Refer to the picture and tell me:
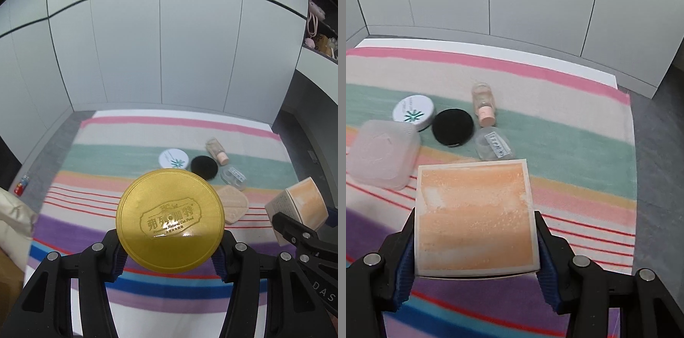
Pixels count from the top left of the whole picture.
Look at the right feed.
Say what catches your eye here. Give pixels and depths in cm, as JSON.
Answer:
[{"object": "cloth", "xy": [569, 150], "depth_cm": 28.9}, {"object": "box", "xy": [474, 215], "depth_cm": 9.4}]

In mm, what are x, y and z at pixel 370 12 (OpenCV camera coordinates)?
(-869, -992, 1029)

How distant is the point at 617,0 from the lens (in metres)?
0.72

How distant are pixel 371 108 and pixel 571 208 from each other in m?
0.30

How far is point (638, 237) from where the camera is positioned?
28.68 inches

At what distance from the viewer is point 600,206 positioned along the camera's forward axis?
0.26 meters

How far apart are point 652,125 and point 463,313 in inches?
44.11

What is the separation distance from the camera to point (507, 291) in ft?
0.67

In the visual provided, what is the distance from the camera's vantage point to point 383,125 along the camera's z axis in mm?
248

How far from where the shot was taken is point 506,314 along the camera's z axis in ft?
0.63

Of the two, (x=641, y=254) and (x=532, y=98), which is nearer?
(x=532, y=98)

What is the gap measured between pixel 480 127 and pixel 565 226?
157 millimetres

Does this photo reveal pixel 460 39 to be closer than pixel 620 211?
No

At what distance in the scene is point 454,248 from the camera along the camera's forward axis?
0.09m

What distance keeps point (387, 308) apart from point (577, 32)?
1135 mm

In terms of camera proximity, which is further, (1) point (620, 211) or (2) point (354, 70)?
(2) point (354, 70)

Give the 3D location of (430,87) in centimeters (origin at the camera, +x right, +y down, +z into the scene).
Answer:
(-12.3, -12.1, 32.1)

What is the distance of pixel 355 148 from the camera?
233 mm
